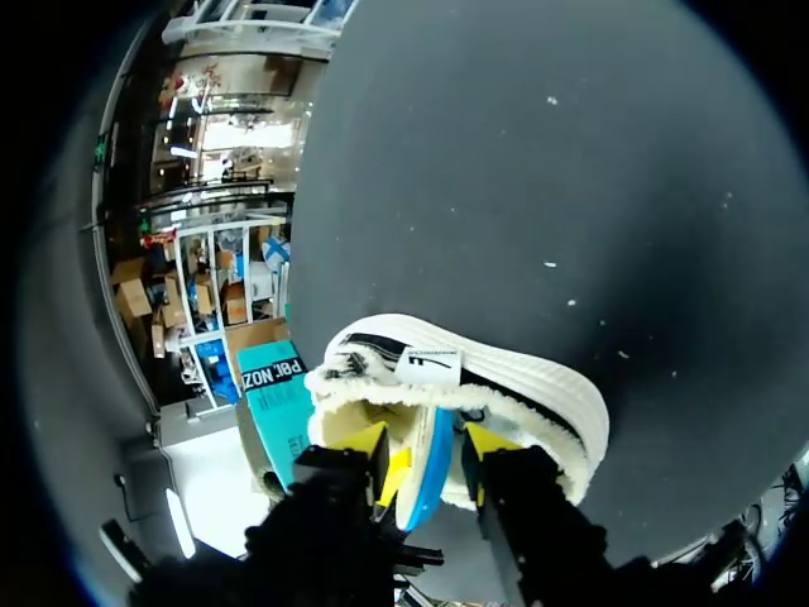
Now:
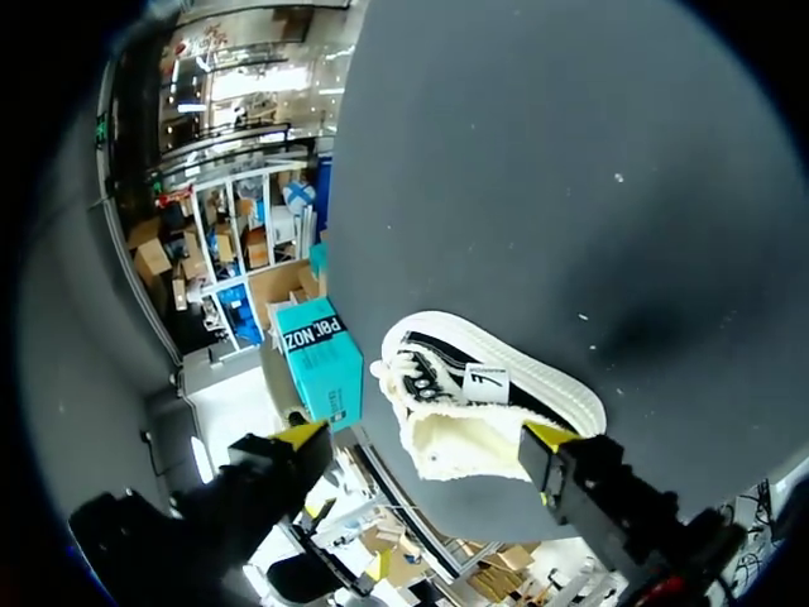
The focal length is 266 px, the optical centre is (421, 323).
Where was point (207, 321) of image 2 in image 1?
[185, 374]
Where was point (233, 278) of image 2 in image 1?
[211, 332]
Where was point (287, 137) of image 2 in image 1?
[269, 189]
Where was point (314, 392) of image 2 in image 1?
[268, 434]
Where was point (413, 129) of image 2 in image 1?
[362, 135]
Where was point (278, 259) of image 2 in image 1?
[256, 317]
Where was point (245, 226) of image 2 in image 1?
[225, 280]
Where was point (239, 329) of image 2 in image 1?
[217, 386]
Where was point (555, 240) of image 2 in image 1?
[498, 187]
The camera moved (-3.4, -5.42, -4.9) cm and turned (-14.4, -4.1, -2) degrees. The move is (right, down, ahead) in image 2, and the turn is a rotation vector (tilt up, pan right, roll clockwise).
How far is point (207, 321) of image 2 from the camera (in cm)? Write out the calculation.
Match in image 1: (185, 374)
Lens distortion: too large to triangulate
Estimated depth ≈ 262.4 cm
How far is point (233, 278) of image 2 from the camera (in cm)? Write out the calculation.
Match in image 1: (211, 332)
Lens distortion: too large to triangulate
Estimated depth ≈ 231.5 cm
